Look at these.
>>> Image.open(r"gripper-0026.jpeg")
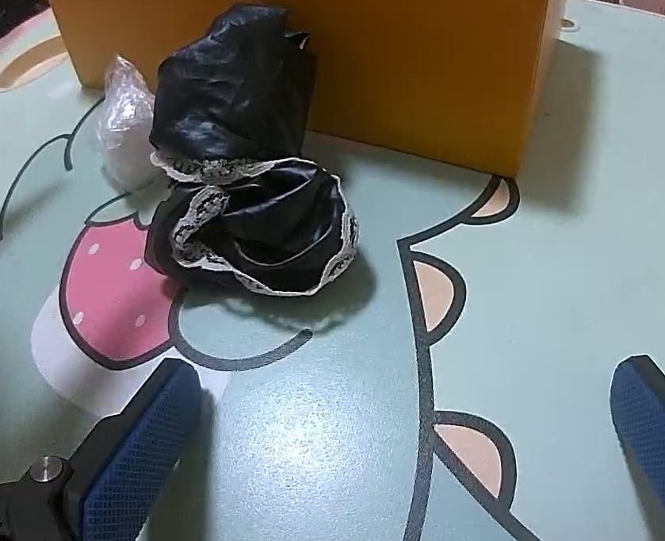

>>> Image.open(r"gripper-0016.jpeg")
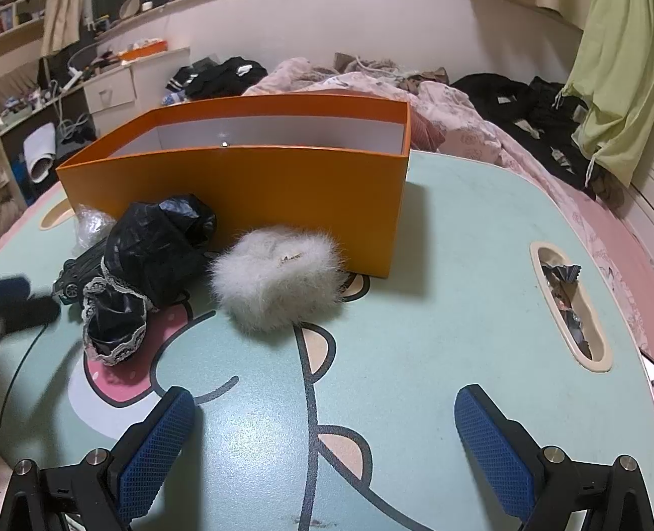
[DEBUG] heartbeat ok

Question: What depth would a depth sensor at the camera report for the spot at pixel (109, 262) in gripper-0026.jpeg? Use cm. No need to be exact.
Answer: ~15cm

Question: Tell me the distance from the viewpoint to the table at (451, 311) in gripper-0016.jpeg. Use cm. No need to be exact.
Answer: ~14cm

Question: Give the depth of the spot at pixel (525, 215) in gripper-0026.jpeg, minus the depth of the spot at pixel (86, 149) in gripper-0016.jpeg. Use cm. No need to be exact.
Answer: -3cm

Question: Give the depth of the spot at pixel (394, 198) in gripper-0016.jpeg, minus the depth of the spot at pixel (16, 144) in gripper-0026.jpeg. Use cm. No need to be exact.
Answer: -9cm

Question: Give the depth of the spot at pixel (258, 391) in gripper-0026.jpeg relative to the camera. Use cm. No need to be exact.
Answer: ~12cm

